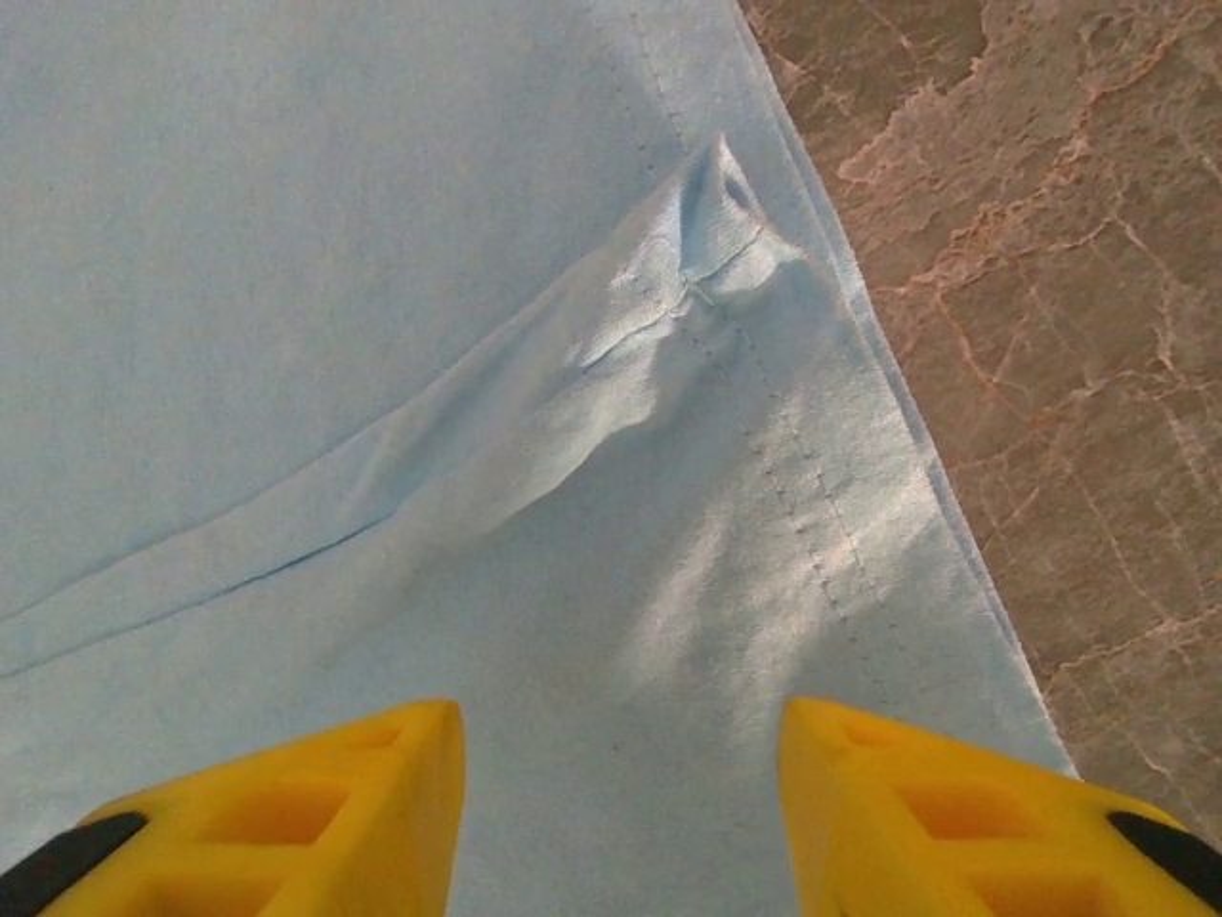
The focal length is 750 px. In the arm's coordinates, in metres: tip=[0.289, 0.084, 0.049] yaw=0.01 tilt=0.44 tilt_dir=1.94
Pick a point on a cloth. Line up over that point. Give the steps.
Cloth: at (447, 362)
Spot straight below the gripper: (654, 648)
Error right in the picture: about -0.037 m
Error up in the picture: about 0.049 m
Picture right, in the arm's axes = (cos(yaw), sin(yaw)) = (cos(0.01), sin(0.01)) = (1.000, 0.010)
Picture up, in the arm's axes = (-sin(yaw), cos(yaw)) = (-0.010, 1.000)
Move = error right * picture right + error up * picture up = -0.037 * (1.000, 0.010) + 0.049 * (-0.010, 1.000) = (-0.037, 0.049) m
Target = tip + move = (0.289, 0.084) + (-0.037, 0.049) = (0.252, 0.133) m
Distance to move = sqrt((-0.037)^2 + 0.049^2) = 0.061 m
Lined up already (within 0.02 m)? 0.061 >= 0.02, so no
